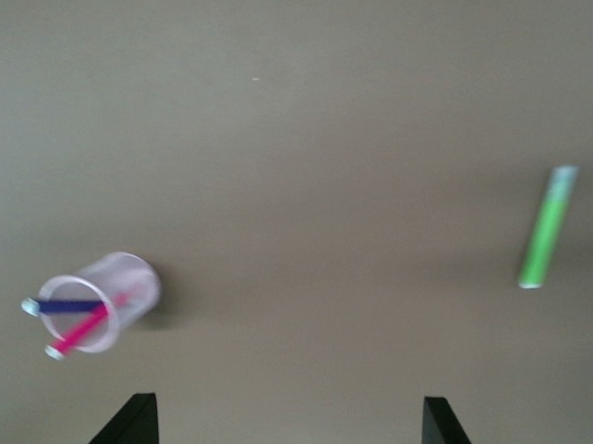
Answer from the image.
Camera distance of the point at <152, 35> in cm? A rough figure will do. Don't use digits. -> fifty centimetres
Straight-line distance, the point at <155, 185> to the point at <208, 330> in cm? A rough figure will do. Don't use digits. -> twenty centimetres
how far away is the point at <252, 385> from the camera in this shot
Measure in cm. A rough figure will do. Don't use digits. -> fifty-nine centimetres
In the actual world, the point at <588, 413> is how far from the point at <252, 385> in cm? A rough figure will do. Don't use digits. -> forty-one centimetres
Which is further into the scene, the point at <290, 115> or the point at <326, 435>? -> the point at <326, 435>
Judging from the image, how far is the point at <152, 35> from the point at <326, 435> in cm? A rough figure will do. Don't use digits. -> fifty-three centimetres
